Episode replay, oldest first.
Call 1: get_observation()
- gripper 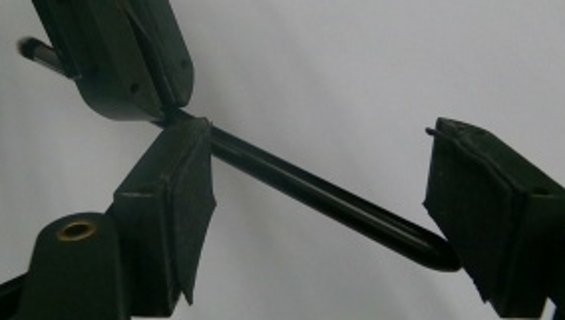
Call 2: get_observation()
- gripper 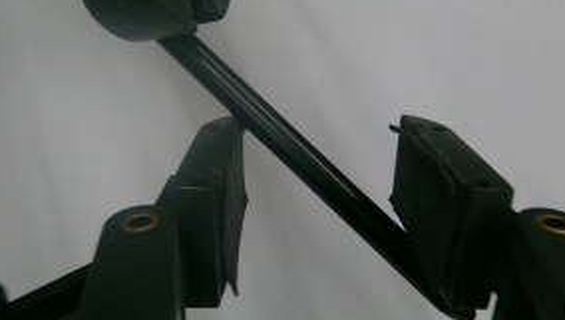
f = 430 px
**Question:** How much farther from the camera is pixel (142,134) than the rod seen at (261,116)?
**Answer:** That's about 10 cm.

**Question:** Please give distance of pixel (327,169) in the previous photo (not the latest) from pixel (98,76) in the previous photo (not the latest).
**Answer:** About 14 cm, straight-line.

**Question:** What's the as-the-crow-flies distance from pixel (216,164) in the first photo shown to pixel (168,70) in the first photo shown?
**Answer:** About 12 cm, straight-line.

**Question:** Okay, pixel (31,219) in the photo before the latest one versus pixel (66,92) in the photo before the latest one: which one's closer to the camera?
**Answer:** Pixel (31,219) in the photo before the latest one, it seems.

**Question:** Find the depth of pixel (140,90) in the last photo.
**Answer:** It's 20 cm away.

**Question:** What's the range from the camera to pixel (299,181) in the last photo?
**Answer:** 19 cm, roughly.

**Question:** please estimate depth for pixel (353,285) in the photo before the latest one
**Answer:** Around 20 cm.

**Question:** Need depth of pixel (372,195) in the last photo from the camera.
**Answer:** Pixel (372,195) in the last photo sits about 20 cm away.

